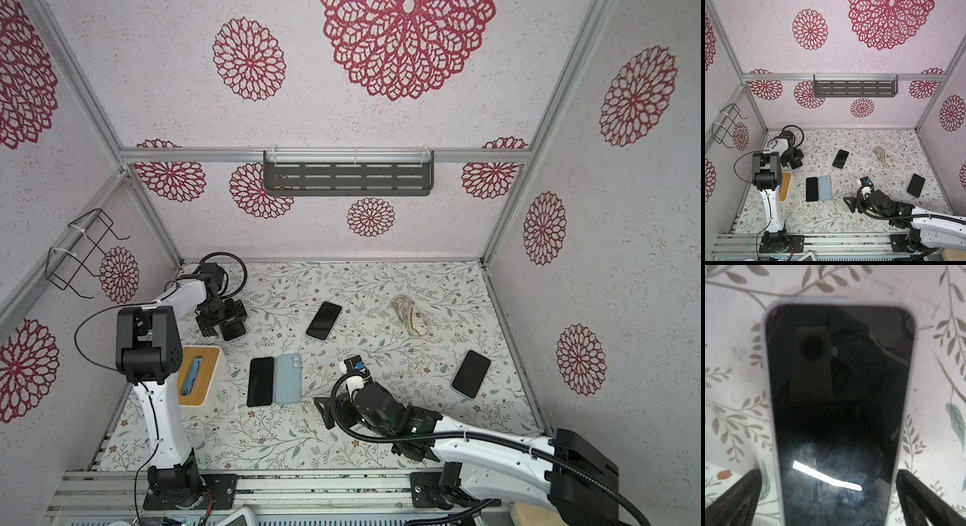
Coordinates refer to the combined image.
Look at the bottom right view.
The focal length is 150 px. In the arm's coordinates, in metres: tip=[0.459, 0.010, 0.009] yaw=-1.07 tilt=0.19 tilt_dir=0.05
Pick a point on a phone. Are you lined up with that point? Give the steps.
Phone: at (836, 392)
Going straight down, the gripper lands at: (830, 474)
Offset right in the picture ~ 0.003 m
Offset up in the picture ~ 0.053 m
Picture right, in the arm's axes = (cos(yaw), sin(yaw)) = (cos(-1.07), sin(-1.07)) = (0.480, -0.877)
Picture up, in the arm's axes = (-sin(yaw), cos(yaw)) = (0.877, 0.480)
Move = offset right * picture right + offset up * picture up = 0.003 * (0.480, -0.877) + 0.053 * (0.877, 0.480) = (0.048, 0.023) m
Target = tip + move = (0.459, 0.010) + (0.048, 0.023) = (0.507, 0.033) m
Distance to move = sqrt(0.048**2 + 0.023**2) = 0.053 m
Lined up (within 0.02 m)? 0.053 >= 0.02, so no
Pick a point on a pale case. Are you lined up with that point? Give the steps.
Pale case: at (763, 355)
Going straight down, the gripper lands at: (830, 474)
Offset right in the picture ~ -0.034 m
Offset up in the picture ~ 0.072 m
Picture right, in the arm's axes = (cos(yaw), sin(yaw)) = (cos(-1.07), sin(-1.07)) = (0.480, -0.877)
Picture up, in the arm's axes = (-sin(yaw), cos(yaw)) = (0.877, 0.480)
Move = offset right * picture right + offset up * picture up = -0.034 * (0.480, -0.877) + 0.072 * (0.877, 0.480) = (0.047, 0.064) m
Target = tip + move = (0.459, 0.010) + (0.047, 0.064) = (0.506, 0.074) m
Distance to move = sqrt(0.047**2 + 0.064**2) = 0.079 m
Lined up (within 0.02 m)? 0.079 >= 0.02, so no
